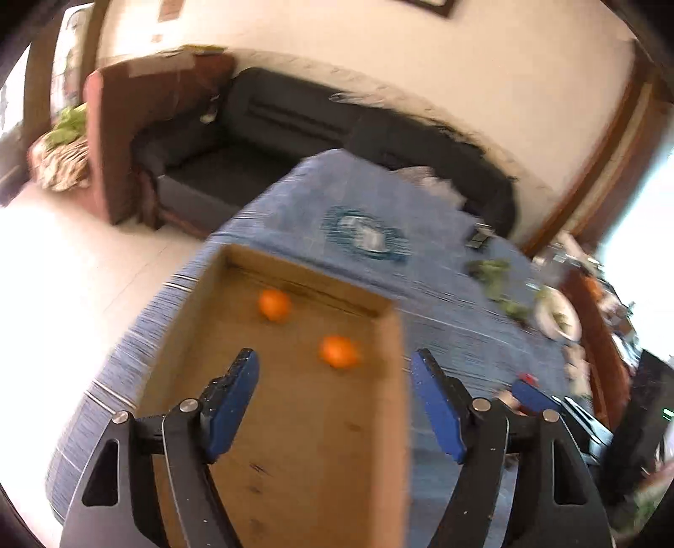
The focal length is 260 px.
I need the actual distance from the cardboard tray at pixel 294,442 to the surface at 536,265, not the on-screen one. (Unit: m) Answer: Measured in 3D, the distance from the cardboard tray at pixel 294,442 to the surface at 536,265 is 0.749 metres.
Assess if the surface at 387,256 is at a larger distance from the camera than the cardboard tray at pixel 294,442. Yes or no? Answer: yes
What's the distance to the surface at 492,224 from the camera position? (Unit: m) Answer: The surface at 492,224 sits 1.221 metres from the camera.
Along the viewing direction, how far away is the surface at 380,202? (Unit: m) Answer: As far as I can tell, the surface at 380,202 is 0.525 metres from the camera.
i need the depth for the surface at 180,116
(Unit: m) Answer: Seen from the camera, the surface at 180,116 lies at a depth of 1.020 metres.
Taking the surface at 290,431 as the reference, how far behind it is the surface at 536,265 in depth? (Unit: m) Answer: Subtracting the depth of the surface at 290,431 from that of the surface at 536,265 gives 0.390 metres.
